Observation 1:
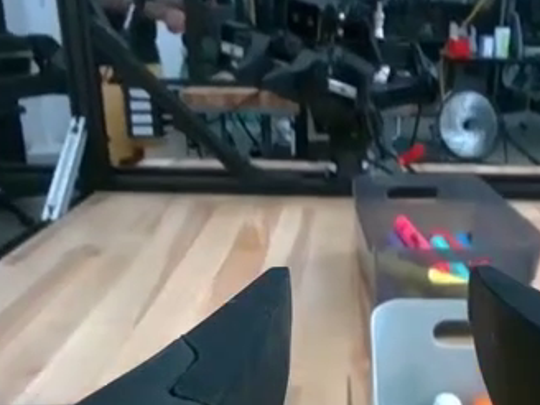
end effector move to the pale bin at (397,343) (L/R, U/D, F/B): right by 24 mm, down by 137 mm and forward by 181 mm
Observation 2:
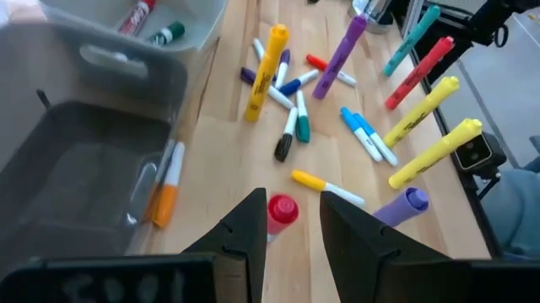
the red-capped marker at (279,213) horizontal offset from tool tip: left by 6 mm
